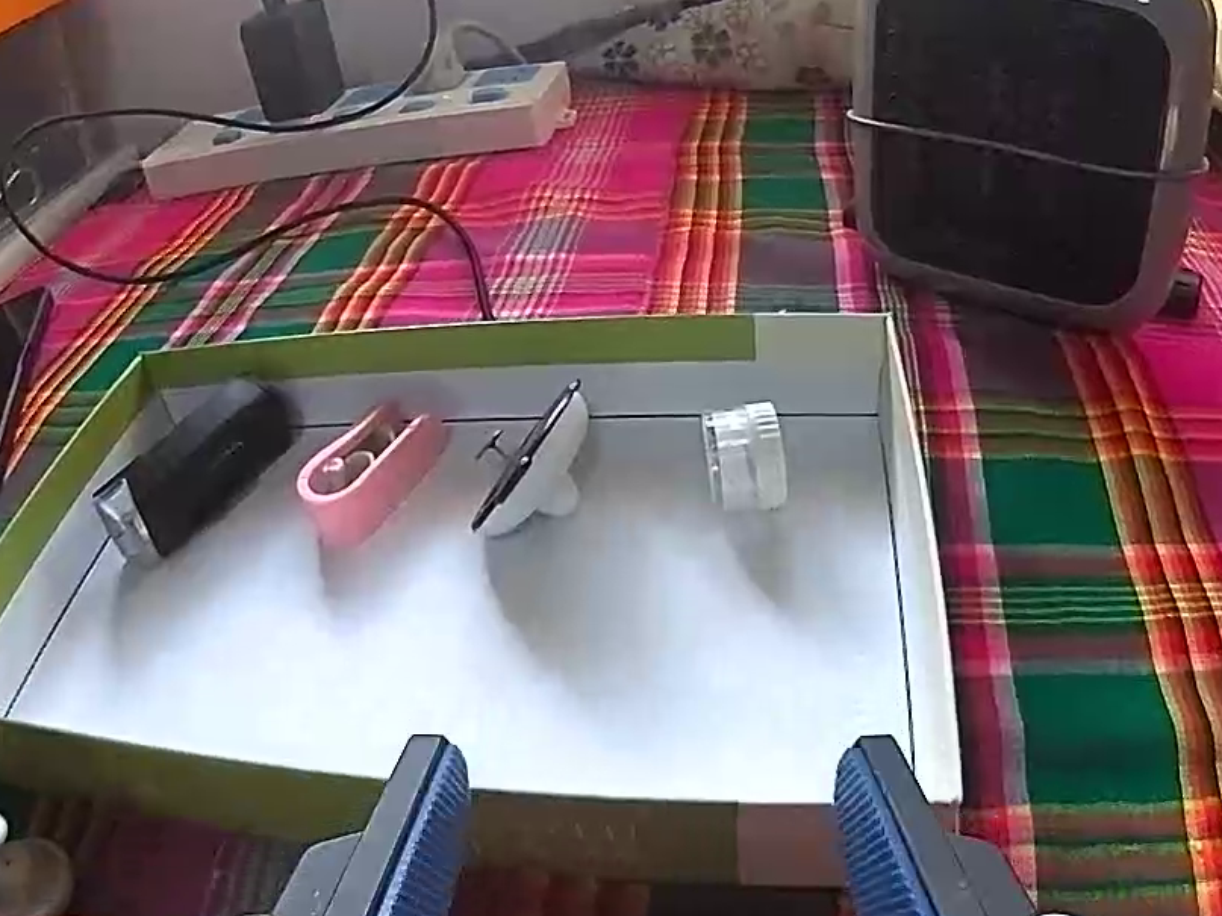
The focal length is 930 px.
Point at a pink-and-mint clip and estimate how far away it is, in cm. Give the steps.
Location: (359, 476)
Opposite edges: (313, 524), (423, 414)
Apparent size = sqrt((423 - 313)^2 + (524 - 414)^2) = 156 px
Real size: about 4.4 cm
Distance from the camera = focal length * real size / apparent size = 930 * 4.4 / 156 = 26.2 cm
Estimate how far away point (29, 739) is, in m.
0.172
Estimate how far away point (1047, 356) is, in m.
0.284
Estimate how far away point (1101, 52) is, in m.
0.220
